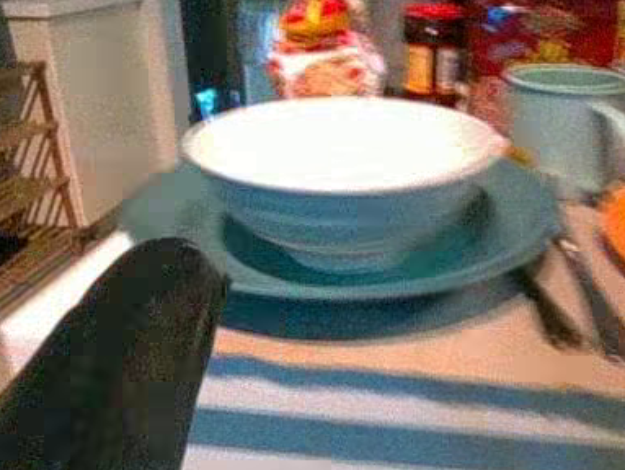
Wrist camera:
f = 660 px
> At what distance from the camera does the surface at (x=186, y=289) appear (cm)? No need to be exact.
9 cm
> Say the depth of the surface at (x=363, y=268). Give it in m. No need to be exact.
0.31 m
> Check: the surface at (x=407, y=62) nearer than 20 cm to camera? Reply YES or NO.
NO
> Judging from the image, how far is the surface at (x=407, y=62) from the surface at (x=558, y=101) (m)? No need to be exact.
0.24 m
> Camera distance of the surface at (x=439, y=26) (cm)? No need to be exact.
58 cm
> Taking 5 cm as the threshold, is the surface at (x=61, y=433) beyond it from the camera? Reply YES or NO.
YES
